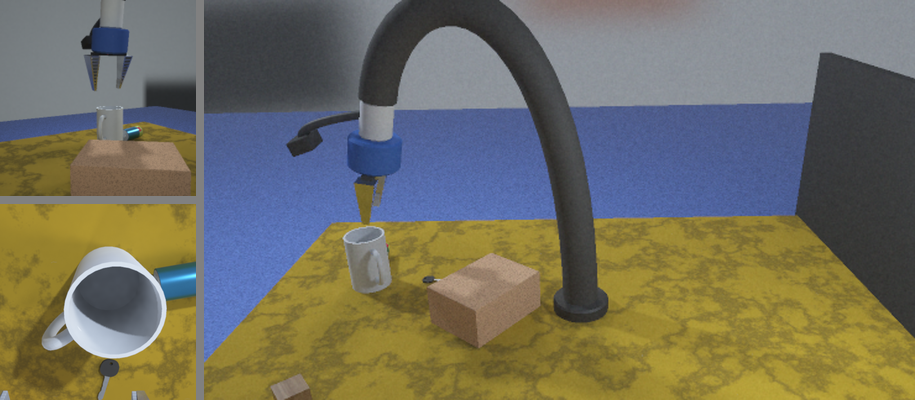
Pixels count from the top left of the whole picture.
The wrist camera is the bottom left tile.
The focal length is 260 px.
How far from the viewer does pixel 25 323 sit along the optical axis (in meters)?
0.274

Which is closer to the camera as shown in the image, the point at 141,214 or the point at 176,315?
the point at 141,214

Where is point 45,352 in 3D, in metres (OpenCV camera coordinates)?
(-0.058, 0.056, 0.285)

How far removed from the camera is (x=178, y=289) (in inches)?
9.08

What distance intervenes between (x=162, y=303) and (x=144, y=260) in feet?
0.320

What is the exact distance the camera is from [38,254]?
253mm

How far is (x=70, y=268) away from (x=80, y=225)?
0.143ft

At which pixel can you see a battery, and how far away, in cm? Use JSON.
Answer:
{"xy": [192, 278], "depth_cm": 22.8}

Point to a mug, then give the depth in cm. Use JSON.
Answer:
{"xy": [110, 307], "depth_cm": 26.6}

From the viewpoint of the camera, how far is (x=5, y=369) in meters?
0.291

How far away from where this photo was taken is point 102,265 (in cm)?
16.0

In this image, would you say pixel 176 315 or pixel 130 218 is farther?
pixel 176 315

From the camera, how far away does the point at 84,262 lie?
0.206 m

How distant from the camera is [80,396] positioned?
0.303m

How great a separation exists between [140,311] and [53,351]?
4.56 inches

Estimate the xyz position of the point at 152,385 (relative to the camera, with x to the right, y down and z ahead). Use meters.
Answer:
(0.064, 0.098, 0.300)

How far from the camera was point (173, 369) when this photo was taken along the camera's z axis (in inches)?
11.55

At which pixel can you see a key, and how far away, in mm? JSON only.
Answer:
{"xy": [107, 373], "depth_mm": 290}

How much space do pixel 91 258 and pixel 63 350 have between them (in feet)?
0.412
